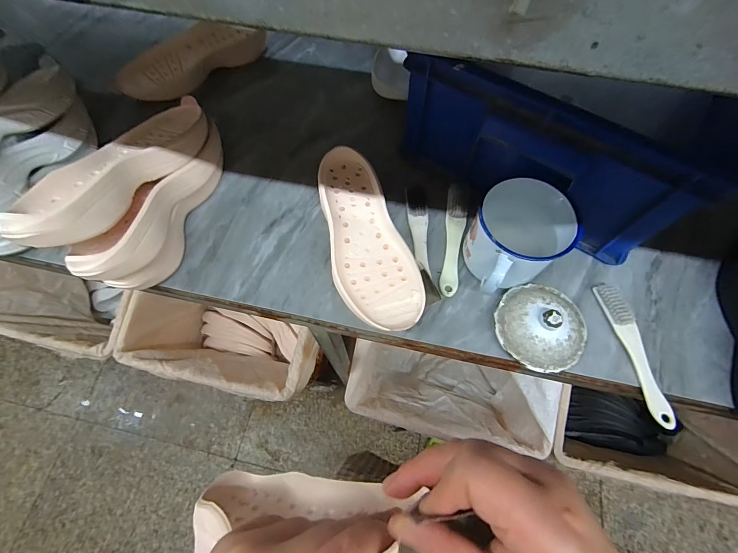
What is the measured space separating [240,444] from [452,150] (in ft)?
4.11

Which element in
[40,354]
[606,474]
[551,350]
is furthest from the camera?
[40,354]

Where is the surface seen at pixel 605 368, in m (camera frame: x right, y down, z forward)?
(0.273, 0.107, 0.401)

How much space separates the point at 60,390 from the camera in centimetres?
135.5

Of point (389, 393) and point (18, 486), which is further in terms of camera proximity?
point (18, 486)

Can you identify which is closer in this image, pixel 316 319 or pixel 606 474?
pixel 316 319

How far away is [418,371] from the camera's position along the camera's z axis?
110.9 cm

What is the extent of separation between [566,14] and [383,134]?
483 mm

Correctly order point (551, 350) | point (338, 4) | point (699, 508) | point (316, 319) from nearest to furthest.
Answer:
point (338, 4) → point (551, 350) → point (316, 319) → point (699, 508)

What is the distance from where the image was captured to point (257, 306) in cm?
43.5

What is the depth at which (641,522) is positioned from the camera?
3.700 feet

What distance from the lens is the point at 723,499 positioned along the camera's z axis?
0.74 meters

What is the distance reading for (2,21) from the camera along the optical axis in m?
0.66

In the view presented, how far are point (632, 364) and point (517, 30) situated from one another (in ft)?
1.44

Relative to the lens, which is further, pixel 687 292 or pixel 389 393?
pixel 389 393

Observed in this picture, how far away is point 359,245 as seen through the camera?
440mm

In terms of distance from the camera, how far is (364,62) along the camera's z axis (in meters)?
0.61

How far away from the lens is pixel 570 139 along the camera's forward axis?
343 millimetres

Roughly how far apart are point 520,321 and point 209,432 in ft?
4.15

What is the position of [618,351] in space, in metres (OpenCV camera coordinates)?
(0.291, 0.088, 0.406)

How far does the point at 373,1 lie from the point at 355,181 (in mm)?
388

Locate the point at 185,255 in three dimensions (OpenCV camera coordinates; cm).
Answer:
(-24.3, -2.8, 46.0)

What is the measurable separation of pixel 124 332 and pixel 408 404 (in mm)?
739
